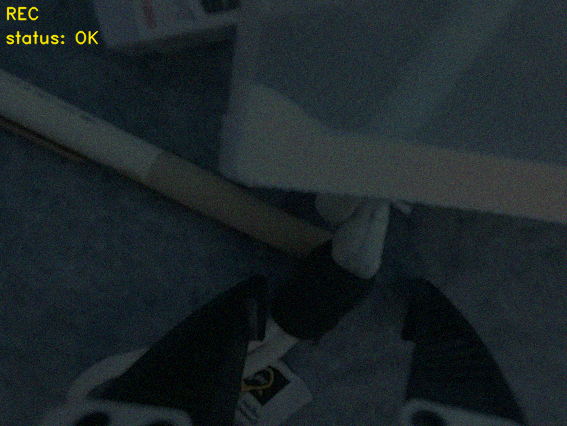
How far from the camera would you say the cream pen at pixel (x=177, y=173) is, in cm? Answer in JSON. {"value_cm": 10.8}
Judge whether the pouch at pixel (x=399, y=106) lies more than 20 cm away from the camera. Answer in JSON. {"value": false}
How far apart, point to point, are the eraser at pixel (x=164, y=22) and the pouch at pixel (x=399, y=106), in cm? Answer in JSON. {"value_cm": 6.1}
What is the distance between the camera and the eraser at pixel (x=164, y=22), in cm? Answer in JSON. {"value_cm": 8.9}
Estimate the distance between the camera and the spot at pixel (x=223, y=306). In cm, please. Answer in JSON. {"value_cm": 10.7}
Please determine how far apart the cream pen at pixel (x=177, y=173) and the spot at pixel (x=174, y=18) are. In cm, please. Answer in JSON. {"value_cm": 3.8}
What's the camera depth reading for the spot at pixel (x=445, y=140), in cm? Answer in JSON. {"value_cm": 10.8}
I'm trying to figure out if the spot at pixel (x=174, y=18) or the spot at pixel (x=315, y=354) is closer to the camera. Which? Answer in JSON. {"value": "spot at pixel (x=174, y=18)"}
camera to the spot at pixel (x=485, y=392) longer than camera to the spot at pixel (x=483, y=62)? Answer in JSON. {"value": false}
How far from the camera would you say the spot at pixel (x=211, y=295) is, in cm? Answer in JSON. {"value_cm": 12.6}
